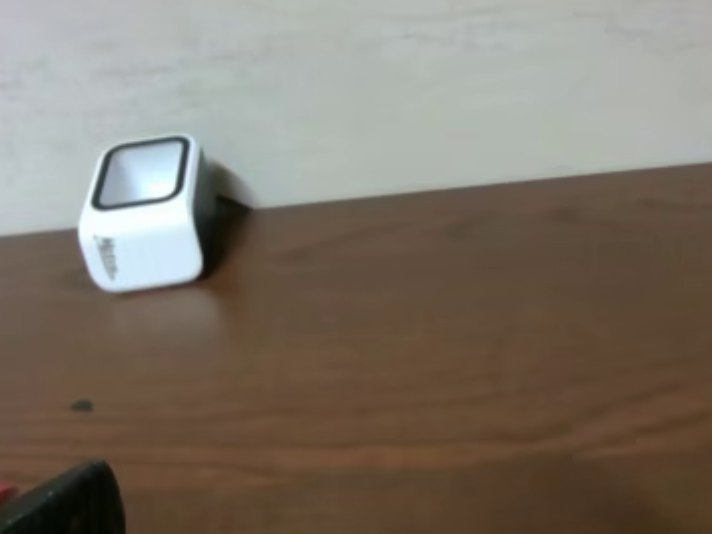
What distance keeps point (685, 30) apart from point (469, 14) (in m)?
0.18

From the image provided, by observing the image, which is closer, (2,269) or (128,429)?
(128,429)

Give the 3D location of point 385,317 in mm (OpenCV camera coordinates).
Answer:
(21, 35, 442)

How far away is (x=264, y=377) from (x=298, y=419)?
0.05m

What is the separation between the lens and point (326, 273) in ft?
1.68

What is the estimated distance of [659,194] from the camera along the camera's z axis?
1.732 ft

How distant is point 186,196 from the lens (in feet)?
1.69

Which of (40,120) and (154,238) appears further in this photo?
(40,120)

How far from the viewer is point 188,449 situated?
0.36 meters

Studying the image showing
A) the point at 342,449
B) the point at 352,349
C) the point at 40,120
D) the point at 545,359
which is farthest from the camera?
the point at 40,120

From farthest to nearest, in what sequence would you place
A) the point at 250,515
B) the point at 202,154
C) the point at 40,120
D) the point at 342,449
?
the point at 40,120, the point at 202,154, the point at 342,449, the point at 250,515

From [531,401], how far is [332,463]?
11.1cm

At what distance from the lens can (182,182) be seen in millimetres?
527

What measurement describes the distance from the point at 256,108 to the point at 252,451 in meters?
0.33

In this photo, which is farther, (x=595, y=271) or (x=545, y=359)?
(x=595, y=271)

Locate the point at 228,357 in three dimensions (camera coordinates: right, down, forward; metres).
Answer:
(-0.082, 0.060, 0.436)

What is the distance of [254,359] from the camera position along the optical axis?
16.84 inches

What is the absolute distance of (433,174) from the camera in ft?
1.96

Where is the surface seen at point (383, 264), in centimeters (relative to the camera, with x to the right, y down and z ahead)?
(2.3, -0.2, 50.7)

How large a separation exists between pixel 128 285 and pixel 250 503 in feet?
0.85

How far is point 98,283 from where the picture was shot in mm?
527

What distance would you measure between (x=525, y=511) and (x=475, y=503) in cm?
2.3

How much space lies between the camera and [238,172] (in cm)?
62.0
